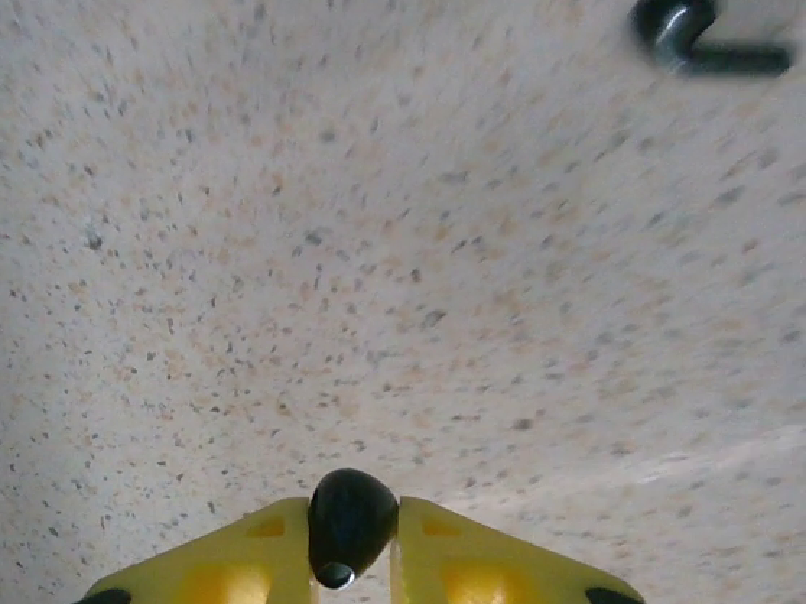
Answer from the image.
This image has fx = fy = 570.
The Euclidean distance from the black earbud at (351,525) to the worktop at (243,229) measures 10.0 centimetres.
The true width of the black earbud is 1.3 centimetres.
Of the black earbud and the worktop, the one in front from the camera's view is the black earbud.
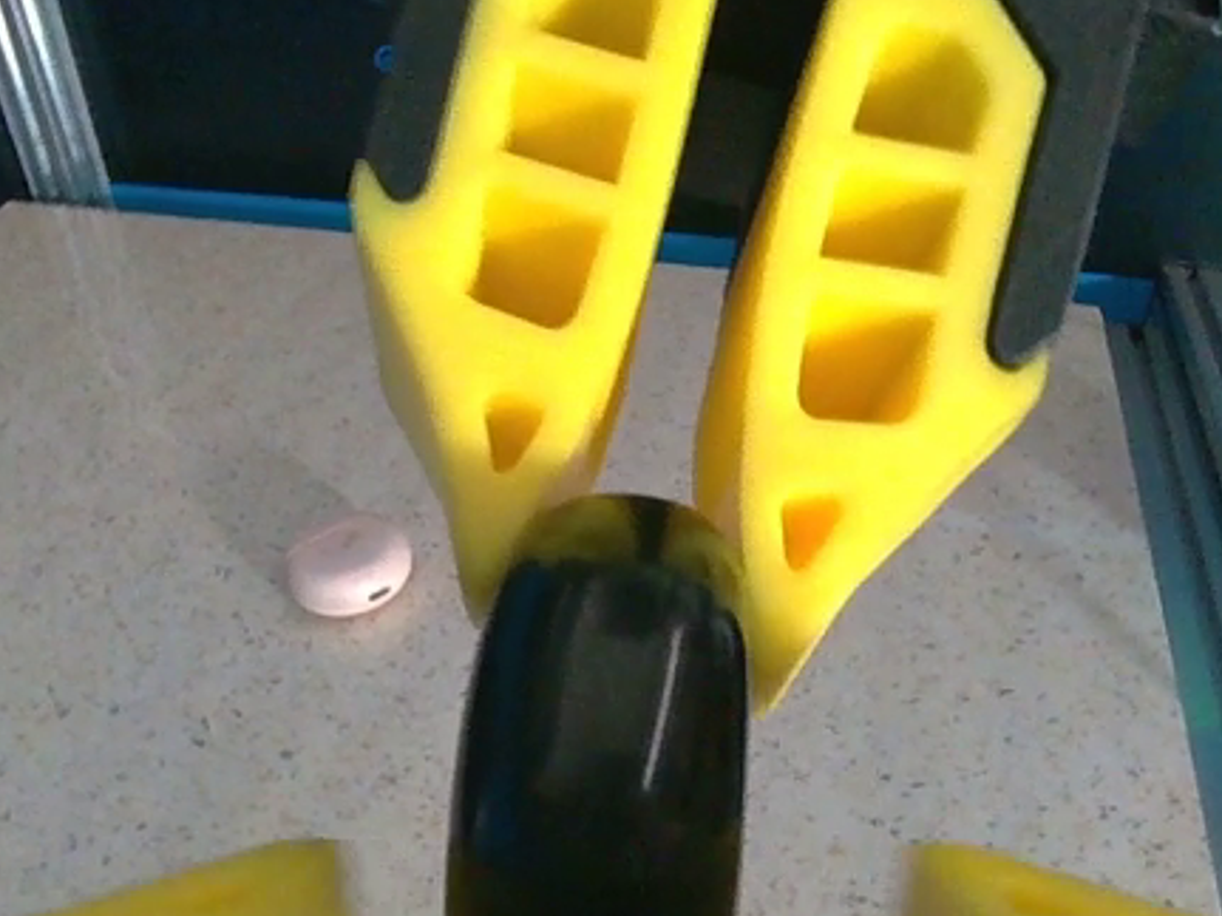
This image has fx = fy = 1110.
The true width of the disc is 4.6 centimetres.
